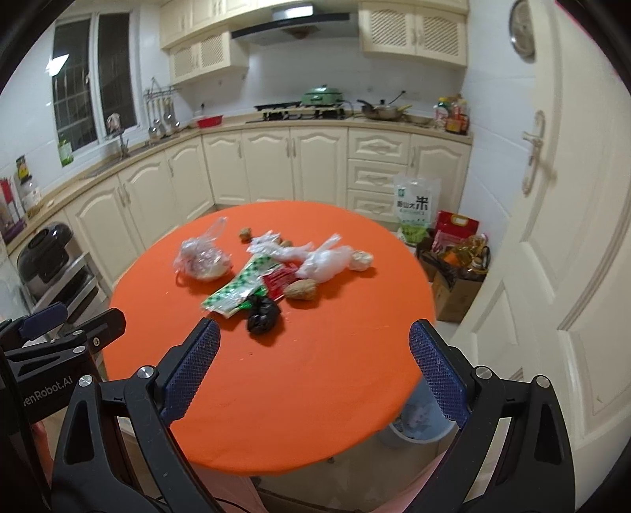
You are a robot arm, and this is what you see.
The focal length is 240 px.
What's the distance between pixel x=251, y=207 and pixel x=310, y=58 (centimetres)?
around 192.6 centimetres

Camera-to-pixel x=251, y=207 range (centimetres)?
around 59.1 centimetres

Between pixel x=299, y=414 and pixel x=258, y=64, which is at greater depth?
pixel x=258, y=64

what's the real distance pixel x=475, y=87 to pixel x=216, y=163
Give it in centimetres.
around 209.9 centimetres

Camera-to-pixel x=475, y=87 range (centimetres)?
around 99.4 centimetres

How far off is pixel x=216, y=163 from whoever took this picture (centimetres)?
around 190.1 centimetres

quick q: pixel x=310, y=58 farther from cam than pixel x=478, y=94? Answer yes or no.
yes

